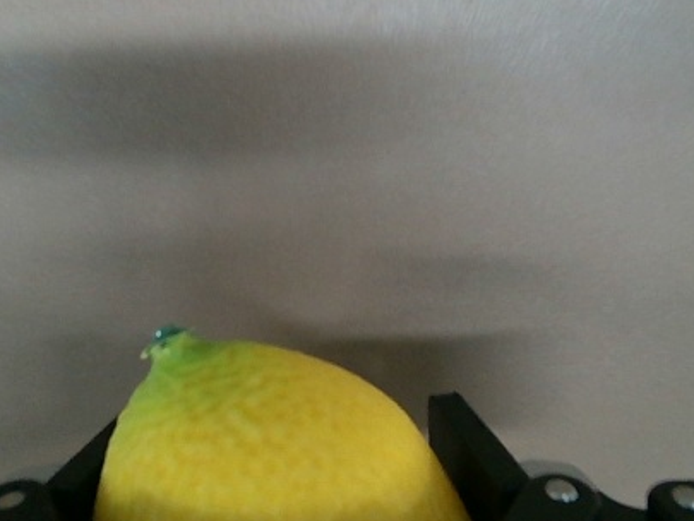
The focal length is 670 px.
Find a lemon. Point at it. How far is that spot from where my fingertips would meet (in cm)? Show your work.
Where the fingertips would meet: at (303, 407), depth ~ 16.4 cm
Lemon: at (261, 461), depth ~ 10.8 cm
Ahead = object depth - fingertip depth = 10.8 - 16.4 = -5.6 cm
Right of the fingertips ~ -0.3 cm
Down from the fingertips ~ -1.1 cm
Distance = sqrt(ahead**2 + right**2 + down**2) = sqrt((-5.6)**2 + (-0.3)**2 + (-1.1)**2) = 5.7 cm
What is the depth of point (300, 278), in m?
0.17
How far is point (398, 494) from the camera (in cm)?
11.0
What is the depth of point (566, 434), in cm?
17.9
